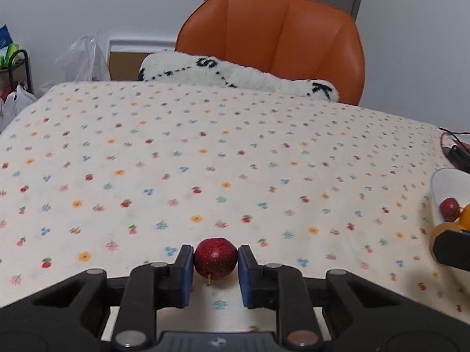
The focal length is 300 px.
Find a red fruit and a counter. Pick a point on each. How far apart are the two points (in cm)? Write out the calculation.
Red fruit: pixel (215, 259), depth ~ 14.7 cm
Counter: pixel (181, 164), depth ~ 25.2 cm
Offset in the image plane ~ 6.3 cm
Depth offset = 25.2 - 14.7 = 10.5 cm
Distance = sqrt(offset in the image plane**2 + depth offset**2) = sqrt(6.3**2 + 10.5**2) = 12.2 cm
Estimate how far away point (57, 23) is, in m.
1.249
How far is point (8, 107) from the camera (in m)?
1.025
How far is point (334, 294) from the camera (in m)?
0.086
